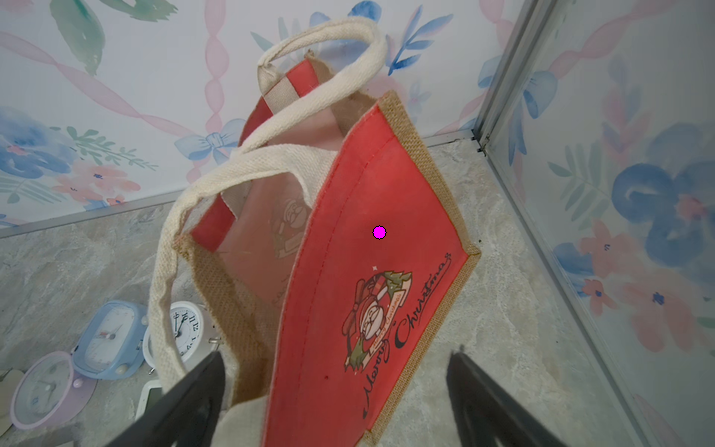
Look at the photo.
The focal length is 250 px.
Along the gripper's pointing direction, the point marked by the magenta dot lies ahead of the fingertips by 120 mm.
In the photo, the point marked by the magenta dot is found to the right of the gripper.
